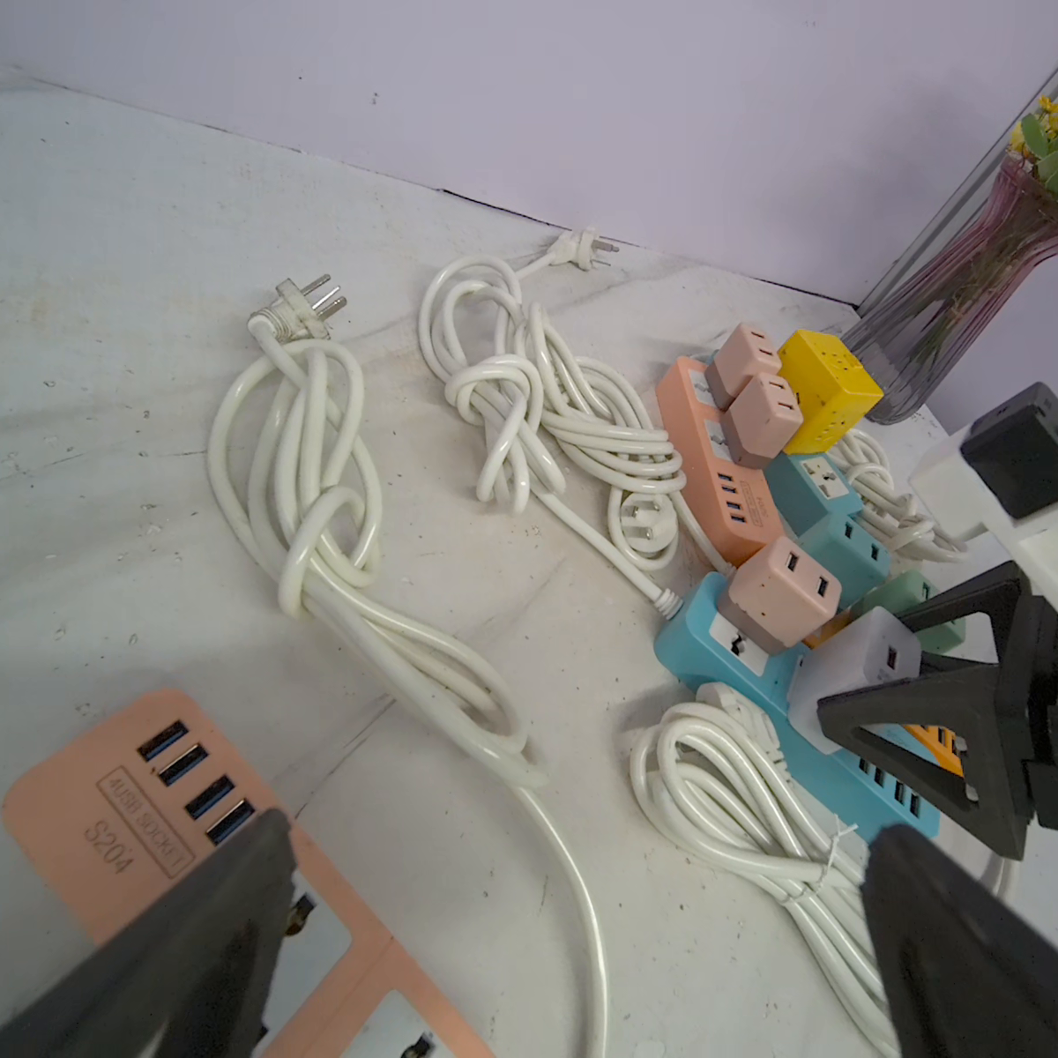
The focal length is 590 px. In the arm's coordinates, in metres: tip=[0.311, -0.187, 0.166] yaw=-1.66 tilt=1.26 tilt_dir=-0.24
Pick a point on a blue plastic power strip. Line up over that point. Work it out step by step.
Blue plastic power strip: at (704, 648)
Where the gripper would land: (409, 983)
Gap right in the image ~ 0.118 m
Gap up in the image ~ 0.133 m
Image right, in the arm's axes = (cos(yaw), sin(yaw)) = (cos(-1.66), sin(-1.66)) = (-0.089, -0.996)
Image up, in the arm's axes = (-sin(yaw), cos(yaw)) = (0.996, -0.089)
Move = gap right * image right + gap up * image up = 0.118 * (-0.089, -0.996) + 0.133 * (0.996, -0.089) = (0.122, -0.129) m
Target = tip + move = (0.311, -0.187) + (0.122, -0.129) = (0.433, -0.316) m
Distance to move = sqrt(0.122**2 + (-0.129)**2) = 0.178 m
Already lined up (within 0.02 m)? 0.178 >= 0.02, so no
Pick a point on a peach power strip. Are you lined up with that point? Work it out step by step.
Peach power strip: at (134, 802)
Where the gripper would land: (409, 983)
Gap right in the image ~ -0.088 m
Gap up in the image ~ 0.034 m
Image right, in the arm's axes = (cos(yaw), sin(yaw)) = (cos(-1.66), sin(-1.66)) = (-0.089, -0.996)
Image up, in the arm's axes = (-sin(yaw), cos(yaw)) = (0.996, -0.089)
Move = gap right * image right + gap up * image up = -0.088 * (-0.089, -0.996) + 0.034 * (0.996, -0.089) = (0.042, 0.085) m
Target = tip + move = (0.311, -0.187) + (0.042, 0.085) = (0.353, -0.102) m
Distance to move = sqrt(0.042**2 + 0.085**2) = 0.095 m
Lined up (within 0.02 m)? 0.095 >= 0.02, so no
